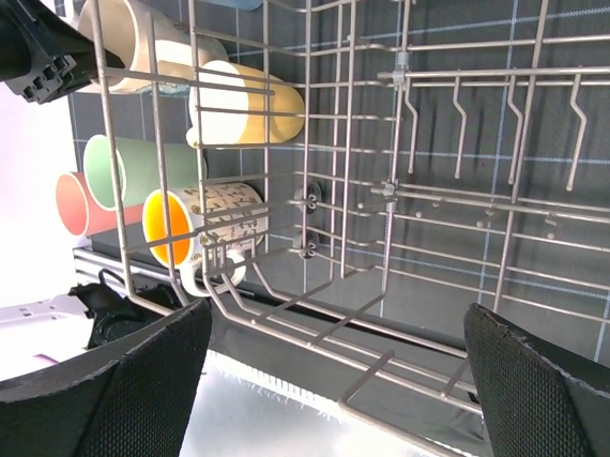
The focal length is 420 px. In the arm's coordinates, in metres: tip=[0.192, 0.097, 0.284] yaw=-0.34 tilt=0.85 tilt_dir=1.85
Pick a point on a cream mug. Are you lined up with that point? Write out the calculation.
Cream mug: at (225, 197)
Where the gripper would land if it went straight down: (510, 223)
Offset right in the image ~ -0.302 m
Offset up in the image ~ 0.012 m
Image right, in the arm's axes = (cos(yaw), sin(yaw)) = (cos(-0.34), sin(-0.34)) = (0.943, -0.333)
Image up, in the arm's axes = (-sin(yaw), cos(yaw)) = (0.333, 0.943)
Move = offset right * image right + offset up * image up = -0.302 * (0.943, -0.333) + 0.012 * (0.333, 0.943) = (-0.281, 0.112) m
Goal = tip + move = (0.192, 0.097) + (-0.281, 0.112) = (-0.089, 0.209) m
Distance to move = sqrt((-0.281)**2 + 0.112**2) = 0.302 m
Lined up (within 0.02 m)? 0.302 >= 0.02, so no
